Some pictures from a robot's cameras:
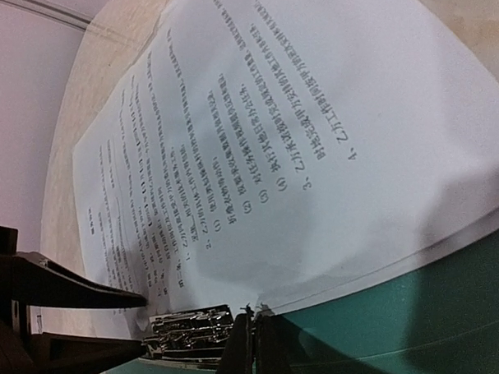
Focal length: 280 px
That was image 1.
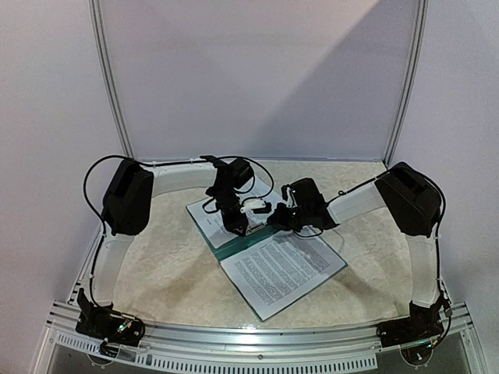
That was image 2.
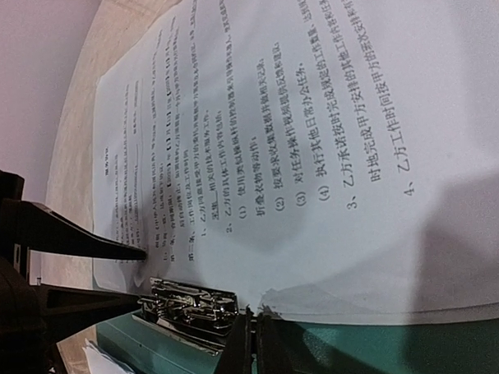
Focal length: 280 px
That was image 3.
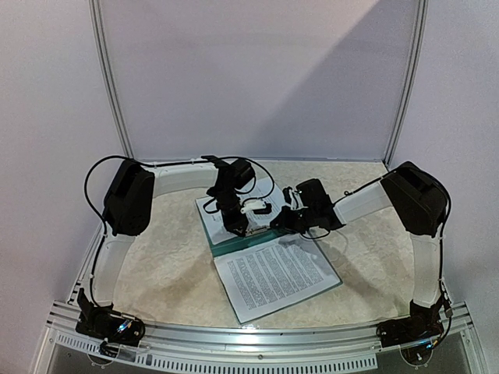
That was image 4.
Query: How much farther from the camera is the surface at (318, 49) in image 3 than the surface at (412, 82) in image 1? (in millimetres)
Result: 25mm
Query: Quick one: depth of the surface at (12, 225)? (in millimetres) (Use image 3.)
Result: 94mm
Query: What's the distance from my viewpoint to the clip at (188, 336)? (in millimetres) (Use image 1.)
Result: 120mm
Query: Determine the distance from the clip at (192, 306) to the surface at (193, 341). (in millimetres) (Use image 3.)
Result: 21mm
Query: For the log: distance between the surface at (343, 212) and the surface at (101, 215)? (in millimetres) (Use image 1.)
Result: 195mm
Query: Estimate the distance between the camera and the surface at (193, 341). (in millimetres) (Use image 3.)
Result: 127mm
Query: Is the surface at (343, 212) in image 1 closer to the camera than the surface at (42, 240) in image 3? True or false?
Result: true
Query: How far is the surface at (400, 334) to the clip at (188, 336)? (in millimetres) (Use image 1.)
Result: 95mm
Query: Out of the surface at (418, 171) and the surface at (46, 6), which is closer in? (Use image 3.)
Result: the surface at (418, 171)
